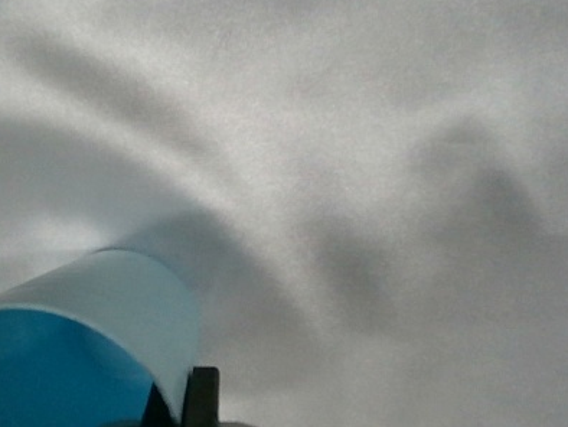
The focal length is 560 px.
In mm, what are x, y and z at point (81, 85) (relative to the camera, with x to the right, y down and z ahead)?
(-69, -43, 182)

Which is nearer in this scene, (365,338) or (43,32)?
(43,32)

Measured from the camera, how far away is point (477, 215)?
209 millimetres

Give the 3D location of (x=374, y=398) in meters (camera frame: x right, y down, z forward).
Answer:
(0.035, 0.072, 0.224)

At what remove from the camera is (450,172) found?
0.205 meters

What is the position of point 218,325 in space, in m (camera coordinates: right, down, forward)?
(-0.026, 0.043, 0.215)

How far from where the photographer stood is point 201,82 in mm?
187

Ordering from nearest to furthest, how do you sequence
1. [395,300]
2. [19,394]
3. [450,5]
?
[19,394] → [450,5] → [395,300]

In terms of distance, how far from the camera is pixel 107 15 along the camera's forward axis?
0.579ft

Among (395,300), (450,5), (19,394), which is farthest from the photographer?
(395,300)

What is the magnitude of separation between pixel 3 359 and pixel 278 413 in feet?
0.359

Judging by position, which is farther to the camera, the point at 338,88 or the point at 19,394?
the point at 338,88

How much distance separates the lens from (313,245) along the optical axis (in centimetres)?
20.8

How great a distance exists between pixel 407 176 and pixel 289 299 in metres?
0.062

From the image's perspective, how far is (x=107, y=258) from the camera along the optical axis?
183mm

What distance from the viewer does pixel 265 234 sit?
20.6 centimetres

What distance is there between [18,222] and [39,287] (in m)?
0.074

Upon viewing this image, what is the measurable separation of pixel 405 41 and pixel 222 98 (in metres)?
0.064

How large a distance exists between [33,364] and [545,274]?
0.603 feet

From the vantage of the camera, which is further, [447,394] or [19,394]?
[447,394]

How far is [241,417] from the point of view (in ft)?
0.738

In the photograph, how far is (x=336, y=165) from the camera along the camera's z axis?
20.1 cm

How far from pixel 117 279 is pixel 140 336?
0.099ft
